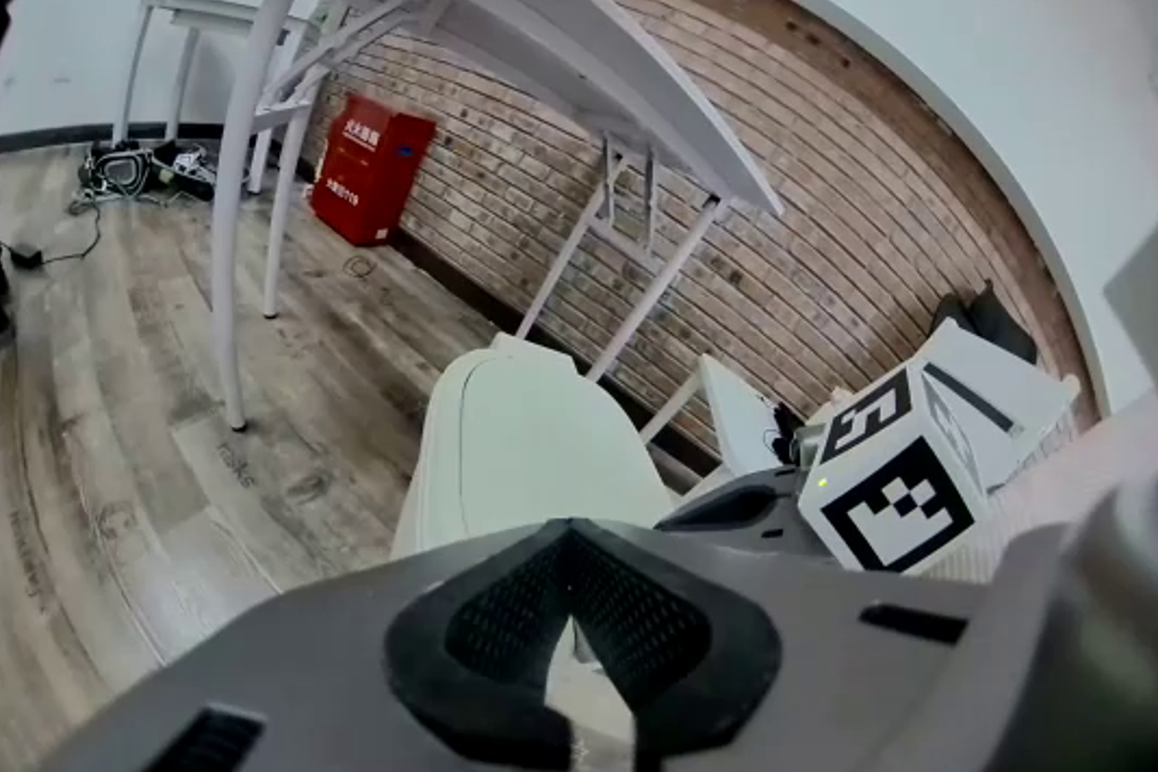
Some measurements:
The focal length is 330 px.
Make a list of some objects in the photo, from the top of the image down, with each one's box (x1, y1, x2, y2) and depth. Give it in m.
white chair: [393, 334, 672, 557], 0.265 m
white side table: [640, 356, 781, 499], 0.458 m

